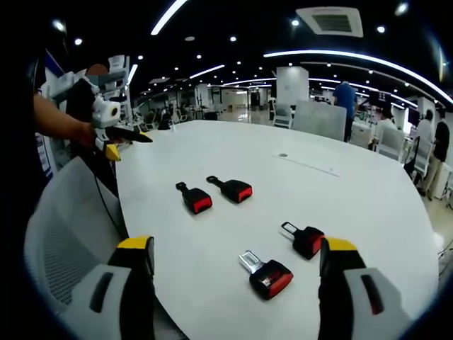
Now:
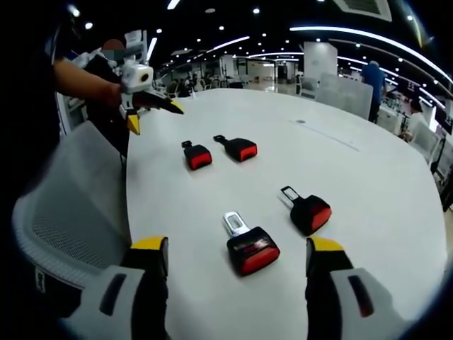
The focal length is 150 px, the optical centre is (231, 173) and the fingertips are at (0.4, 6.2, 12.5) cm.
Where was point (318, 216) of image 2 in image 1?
[317, 243]
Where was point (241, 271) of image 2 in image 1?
[267, 296]
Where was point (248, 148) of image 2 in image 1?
[245, 190]
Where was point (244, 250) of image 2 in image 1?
[267, 280]
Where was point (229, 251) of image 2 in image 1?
[252, 283]
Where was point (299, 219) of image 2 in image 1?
[301, 248]
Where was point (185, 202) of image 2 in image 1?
[198, 246]
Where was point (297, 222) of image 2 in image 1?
[300, 251]
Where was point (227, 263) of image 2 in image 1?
[252, 293]
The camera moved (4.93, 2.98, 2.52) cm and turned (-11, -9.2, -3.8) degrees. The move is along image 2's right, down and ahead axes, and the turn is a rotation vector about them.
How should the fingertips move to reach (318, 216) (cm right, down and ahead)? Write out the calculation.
In image 1: (317, 243)
Lens distortion: too large to triangulate
Estimated depth ≈ 15.9 cm
Right of the camera ≈ 10.9 cm
Down from the camera ≈ 5.4 cm
From the fingertips = (right, down, depth) - fingertips = (10.9, 5.4, 15.9) - (0.4, 6.2, 12.5) = (10.5, -0.8, 3.4) cm
Is that point where the fingertips would close? no
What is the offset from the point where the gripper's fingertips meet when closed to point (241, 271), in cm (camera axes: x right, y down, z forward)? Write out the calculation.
In image 1: (267, 296)
Lens distortion: too large to triangulate
Estimated depth ≈ 13.1 cm
Right of the camera ≈ 1.0 cm
Down from the camera ≈ 10.2 cm
From the fingertips = (right, down, depth) - fingertips = (1.0, 10.2, 13.1) - (0.4, 6.2, 12.5) = (0.6, 4.0, 0.6) cm
Is that point where the fingertips would close? no
